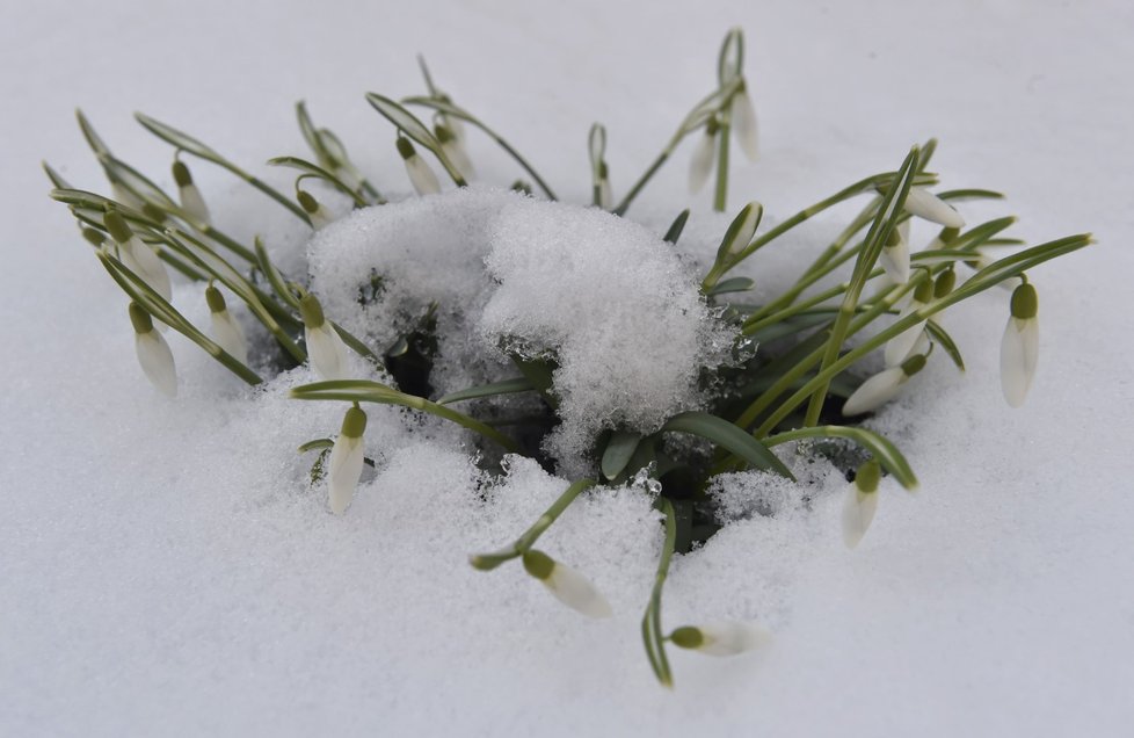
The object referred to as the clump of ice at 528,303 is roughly 8.3 cm long.
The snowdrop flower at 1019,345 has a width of 0.6 cm.
